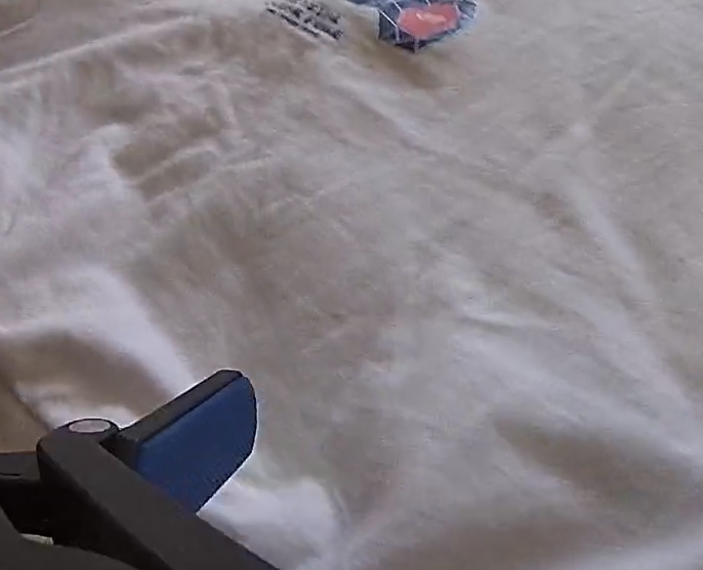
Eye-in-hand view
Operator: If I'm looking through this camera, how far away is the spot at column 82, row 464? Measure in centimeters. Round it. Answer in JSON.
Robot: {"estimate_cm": 9}
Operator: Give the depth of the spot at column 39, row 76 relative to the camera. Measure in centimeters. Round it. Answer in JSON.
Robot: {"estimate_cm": 27}
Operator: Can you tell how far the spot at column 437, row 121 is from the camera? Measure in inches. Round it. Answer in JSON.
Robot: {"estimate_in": 9}
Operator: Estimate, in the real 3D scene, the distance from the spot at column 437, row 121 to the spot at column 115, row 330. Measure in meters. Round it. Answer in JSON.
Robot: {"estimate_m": 0.12}
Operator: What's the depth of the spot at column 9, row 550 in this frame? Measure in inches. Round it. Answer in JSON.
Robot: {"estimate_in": 3}
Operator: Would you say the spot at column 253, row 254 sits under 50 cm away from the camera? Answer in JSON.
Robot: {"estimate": true}
